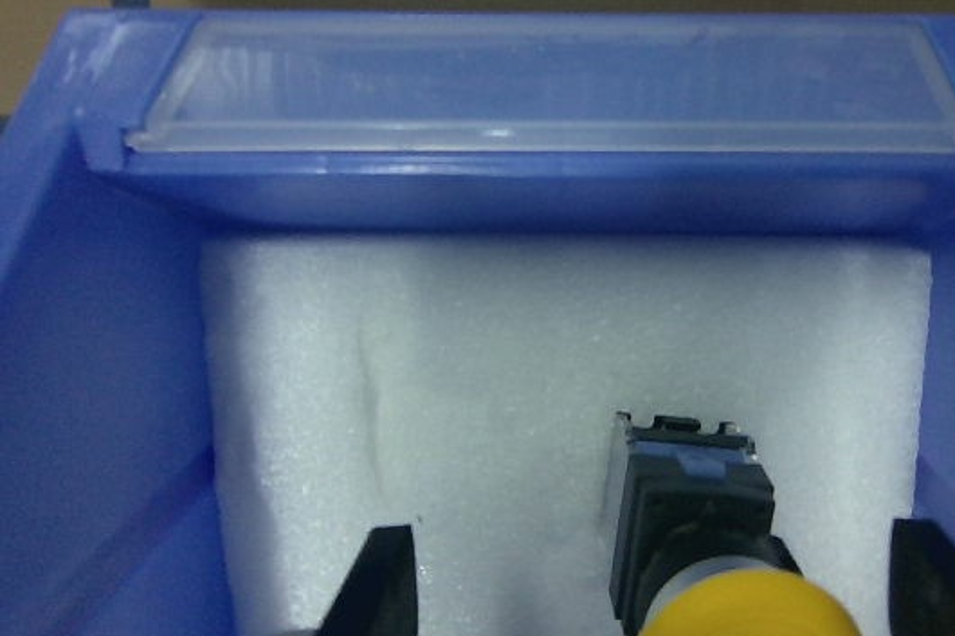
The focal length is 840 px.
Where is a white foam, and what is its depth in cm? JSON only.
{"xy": [435, 384], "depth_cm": 20.0}
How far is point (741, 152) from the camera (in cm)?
15.5
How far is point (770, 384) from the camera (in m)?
0.200
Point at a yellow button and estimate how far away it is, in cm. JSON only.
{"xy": [746, 622], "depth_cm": 12.5}
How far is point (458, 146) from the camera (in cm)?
15.3
